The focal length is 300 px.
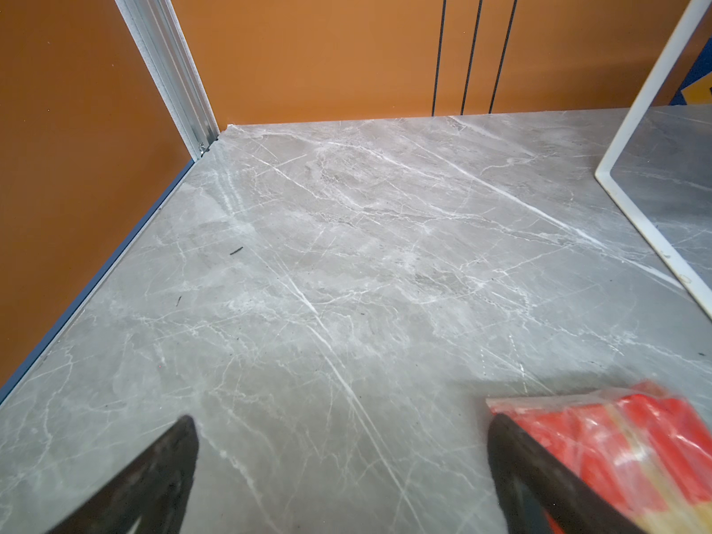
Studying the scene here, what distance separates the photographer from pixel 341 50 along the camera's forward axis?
0.366 meters

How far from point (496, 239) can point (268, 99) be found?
0.356m

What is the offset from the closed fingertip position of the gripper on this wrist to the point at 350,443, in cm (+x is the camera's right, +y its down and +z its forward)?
(0.1, 3.7, 6.3)

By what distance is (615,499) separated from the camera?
118mm

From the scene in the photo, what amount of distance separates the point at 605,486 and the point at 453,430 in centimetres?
5.9

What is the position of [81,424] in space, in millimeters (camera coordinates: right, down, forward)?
(-164, 87, 172)

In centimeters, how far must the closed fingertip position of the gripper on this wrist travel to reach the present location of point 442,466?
8.2

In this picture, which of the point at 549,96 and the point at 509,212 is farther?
the point at 549,96

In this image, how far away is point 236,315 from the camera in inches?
8.39

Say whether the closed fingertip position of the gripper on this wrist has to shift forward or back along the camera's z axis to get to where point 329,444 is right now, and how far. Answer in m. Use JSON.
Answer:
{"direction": "forward", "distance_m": 0.063}

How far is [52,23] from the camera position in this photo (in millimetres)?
252

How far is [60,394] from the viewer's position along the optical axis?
0.185m

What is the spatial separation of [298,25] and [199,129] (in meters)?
0.197

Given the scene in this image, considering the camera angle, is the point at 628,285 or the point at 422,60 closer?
the point at 628,285

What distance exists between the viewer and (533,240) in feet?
0.778

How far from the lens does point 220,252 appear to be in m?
0.255

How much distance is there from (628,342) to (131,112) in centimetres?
49.8

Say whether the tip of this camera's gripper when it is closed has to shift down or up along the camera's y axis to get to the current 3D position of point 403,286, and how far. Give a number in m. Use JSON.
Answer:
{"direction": "up", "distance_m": 0.036}

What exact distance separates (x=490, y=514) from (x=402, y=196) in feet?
0.727

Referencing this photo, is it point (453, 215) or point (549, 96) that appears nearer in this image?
point (453, 215)

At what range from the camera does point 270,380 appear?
0.595 ft

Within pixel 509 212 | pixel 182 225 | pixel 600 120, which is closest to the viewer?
pixel 509 212

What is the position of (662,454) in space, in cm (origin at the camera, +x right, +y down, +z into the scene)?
(12.1, 6.9, 12.5)

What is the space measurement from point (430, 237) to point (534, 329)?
9.5 cm

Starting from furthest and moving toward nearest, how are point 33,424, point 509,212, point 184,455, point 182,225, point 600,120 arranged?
1. point 600,120
2. point 182,225
3. point 509,212
4. point 33,424
5. point 184,455

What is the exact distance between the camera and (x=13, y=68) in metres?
0.225

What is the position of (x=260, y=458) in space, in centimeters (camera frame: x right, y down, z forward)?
(-5.0, 9.3, 15.6)
